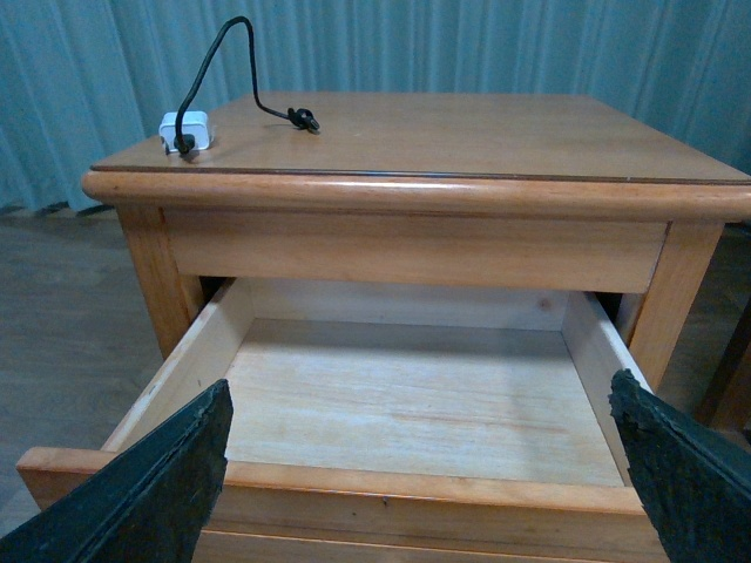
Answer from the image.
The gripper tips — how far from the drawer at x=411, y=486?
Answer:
Approx. 5.6 inches.
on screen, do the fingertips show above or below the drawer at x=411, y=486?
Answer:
Above.
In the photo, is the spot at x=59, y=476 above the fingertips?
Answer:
No.
